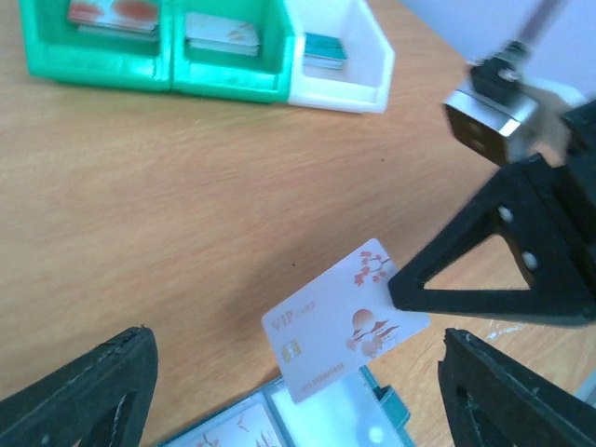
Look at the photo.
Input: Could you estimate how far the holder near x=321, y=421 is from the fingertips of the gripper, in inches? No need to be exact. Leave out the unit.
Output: 7
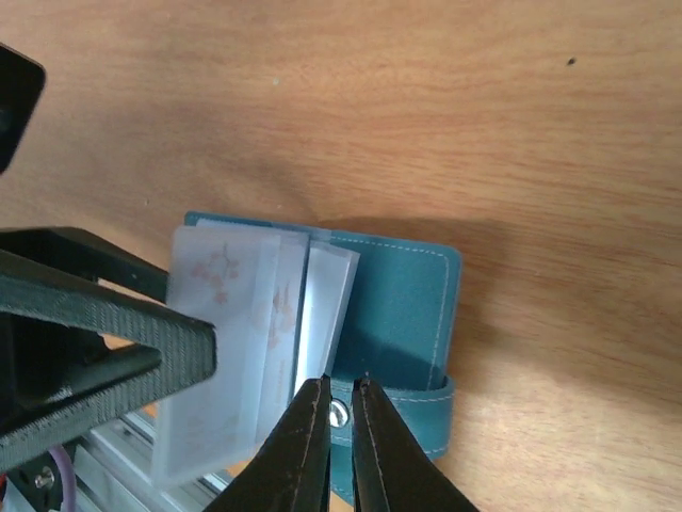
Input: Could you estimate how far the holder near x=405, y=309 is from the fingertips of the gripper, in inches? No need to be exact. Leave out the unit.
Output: 2
